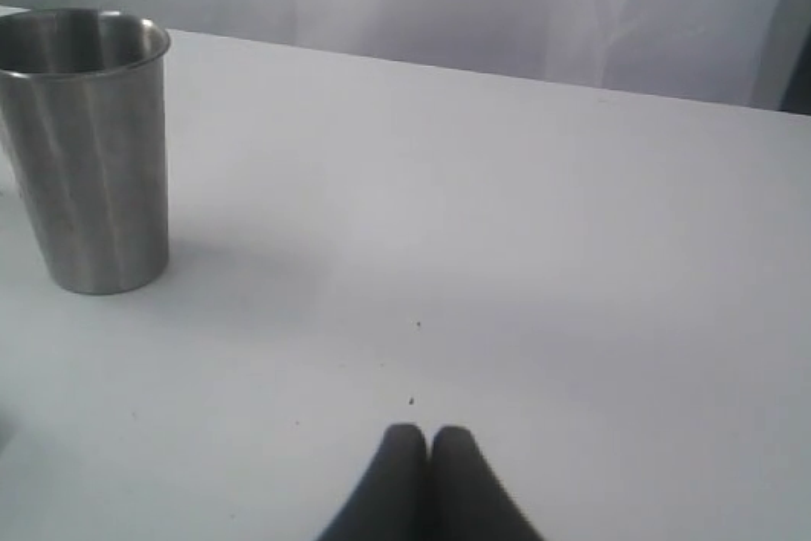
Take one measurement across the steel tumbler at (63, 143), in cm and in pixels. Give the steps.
True span ≈ 13.8 cm
Opposite edges: (63, 9), (63, 288)
Span in the image = 288 - 9 = 279 px
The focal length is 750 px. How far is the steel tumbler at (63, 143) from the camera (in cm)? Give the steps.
Depth = focal length × true span / span in the image = 750 × 13.8 / 279 = 37.1 cm
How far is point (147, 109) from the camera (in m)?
0.349
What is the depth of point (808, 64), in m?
0.726
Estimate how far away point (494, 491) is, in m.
0.094
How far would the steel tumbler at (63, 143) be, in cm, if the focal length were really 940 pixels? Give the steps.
Depth = focal length × true span / span in the image = 940 × 13.8 / 279 = 46.5 cm
